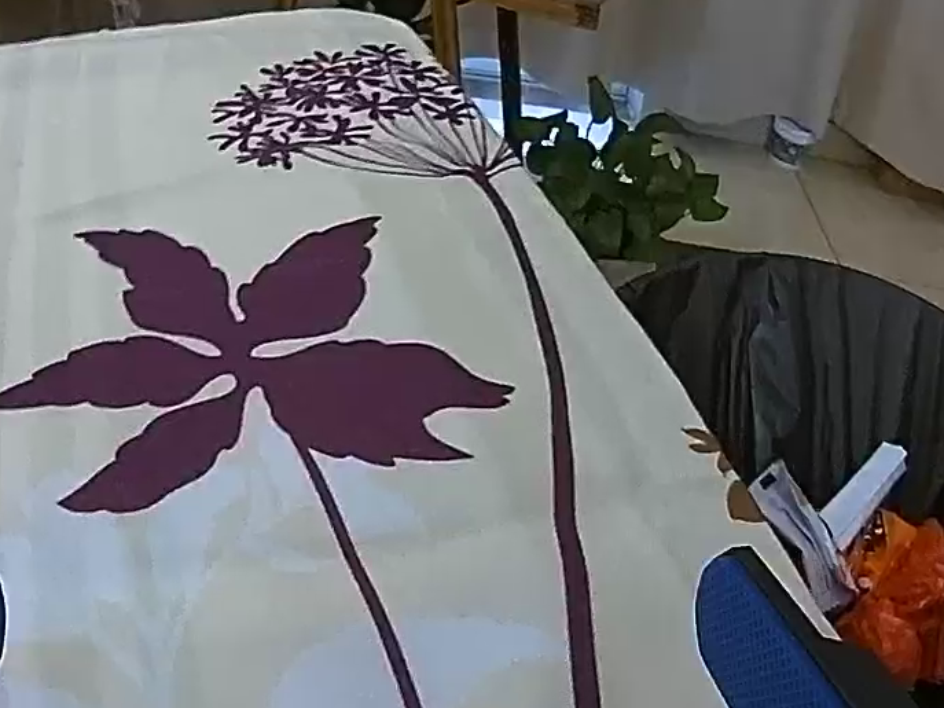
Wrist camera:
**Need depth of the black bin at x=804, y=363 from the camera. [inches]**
15.0 inches

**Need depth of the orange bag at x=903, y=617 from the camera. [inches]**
11.3 inches

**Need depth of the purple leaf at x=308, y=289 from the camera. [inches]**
9.8 inches

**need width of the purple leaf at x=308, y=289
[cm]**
4.0 centimeters

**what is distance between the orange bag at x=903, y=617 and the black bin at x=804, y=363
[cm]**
14.0 centimeters

